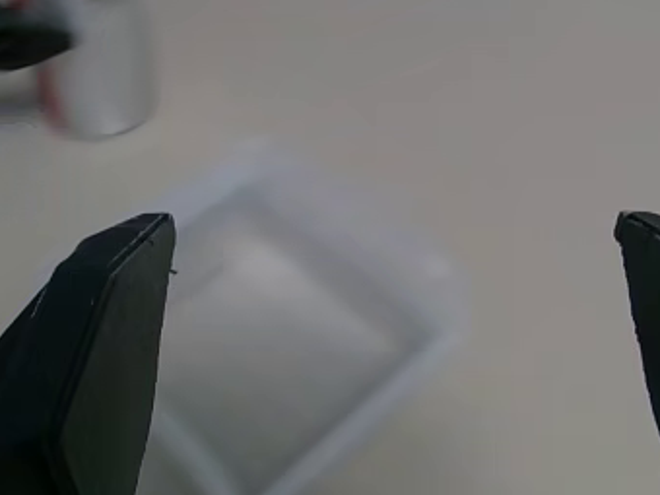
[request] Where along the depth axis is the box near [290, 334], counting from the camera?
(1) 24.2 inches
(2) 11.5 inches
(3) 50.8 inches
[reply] (2) 11.5 inches
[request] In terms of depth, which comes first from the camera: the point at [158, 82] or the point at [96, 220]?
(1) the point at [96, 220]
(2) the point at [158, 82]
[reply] (1) the point at [96, 220]
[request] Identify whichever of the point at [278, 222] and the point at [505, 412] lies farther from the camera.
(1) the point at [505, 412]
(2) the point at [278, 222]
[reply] (2) the point at [278, 222]
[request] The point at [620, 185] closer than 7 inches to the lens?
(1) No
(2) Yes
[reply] (1) No
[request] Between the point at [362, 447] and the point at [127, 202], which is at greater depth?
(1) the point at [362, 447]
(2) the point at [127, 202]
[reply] (2) the point at [127, 202]
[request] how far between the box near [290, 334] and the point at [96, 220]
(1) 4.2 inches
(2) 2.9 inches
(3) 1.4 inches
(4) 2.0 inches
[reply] (1) 4.2 inches
